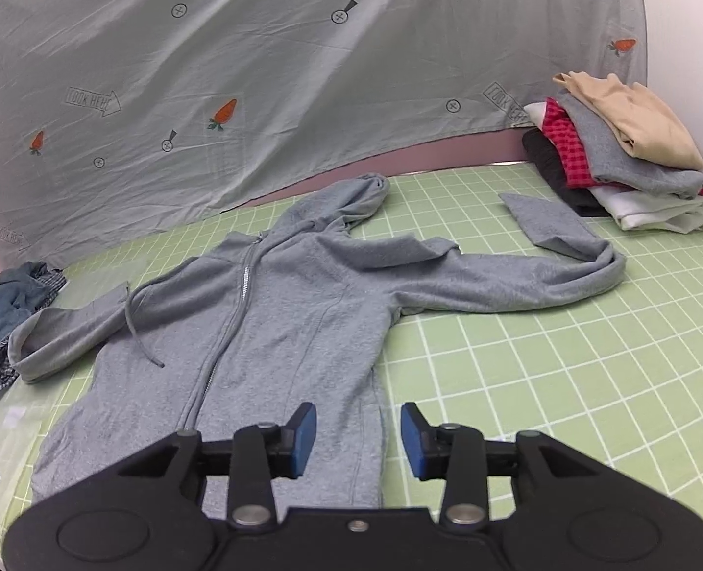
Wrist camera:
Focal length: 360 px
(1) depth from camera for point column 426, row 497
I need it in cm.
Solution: 21.3 cm
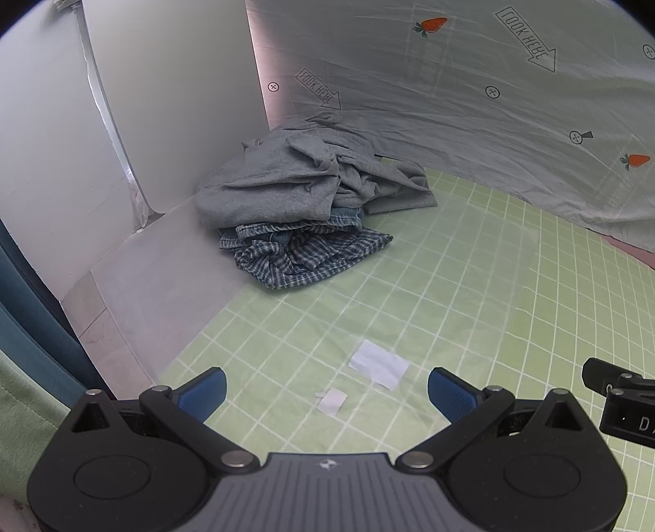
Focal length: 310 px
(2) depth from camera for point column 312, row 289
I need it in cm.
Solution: 39.3 cm
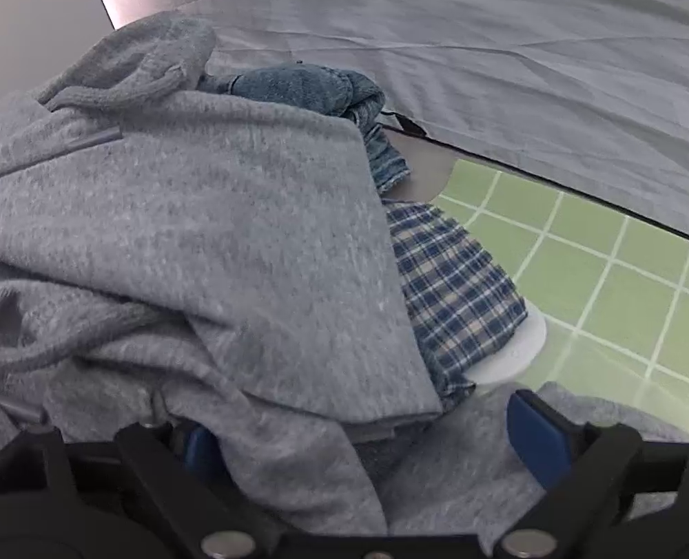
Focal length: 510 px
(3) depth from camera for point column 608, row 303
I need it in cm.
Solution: 21.6 cm
